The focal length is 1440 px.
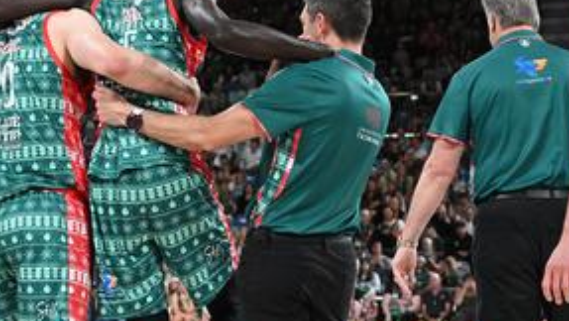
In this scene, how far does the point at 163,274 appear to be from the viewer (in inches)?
199

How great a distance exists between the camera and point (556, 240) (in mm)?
5348

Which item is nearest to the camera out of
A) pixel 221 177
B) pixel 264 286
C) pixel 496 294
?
pixel 264 286

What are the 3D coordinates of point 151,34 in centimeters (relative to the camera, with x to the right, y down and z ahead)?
(-47, -45, 510)

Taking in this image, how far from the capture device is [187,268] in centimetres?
496

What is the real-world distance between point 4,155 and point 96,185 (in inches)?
15.8

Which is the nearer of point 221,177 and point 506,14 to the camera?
point 506,14

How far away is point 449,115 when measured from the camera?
5.67 meters

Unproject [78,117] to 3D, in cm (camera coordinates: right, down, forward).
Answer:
(-69, -14, 482)

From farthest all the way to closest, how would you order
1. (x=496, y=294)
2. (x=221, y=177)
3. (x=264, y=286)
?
(x=221, y=177)
(x=496, y=294)
(x=264, y=286)

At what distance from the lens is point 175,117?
15.4ft

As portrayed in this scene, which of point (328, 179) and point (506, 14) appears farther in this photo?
point (506, 14)

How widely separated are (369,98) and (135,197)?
0.87 meters

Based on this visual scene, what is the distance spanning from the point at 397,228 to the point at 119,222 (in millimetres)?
18654

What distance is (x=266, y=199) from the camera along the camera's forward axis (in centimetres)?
464

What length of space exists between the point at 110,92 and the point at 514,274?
1674mm

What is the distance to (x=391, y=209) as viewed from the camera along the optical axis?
23763 millimetres

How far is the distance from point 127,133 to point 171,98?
22cm

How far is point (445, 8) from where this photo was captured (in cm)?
3087

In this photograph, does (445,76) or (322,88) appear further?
(445,76)

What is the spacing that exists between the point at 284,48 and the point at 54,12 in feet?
2.65

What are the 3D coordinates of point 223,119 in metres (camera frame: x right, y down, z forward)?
(-0.20, -0.13, 4.58)

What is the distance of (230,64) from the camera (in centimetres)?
3078
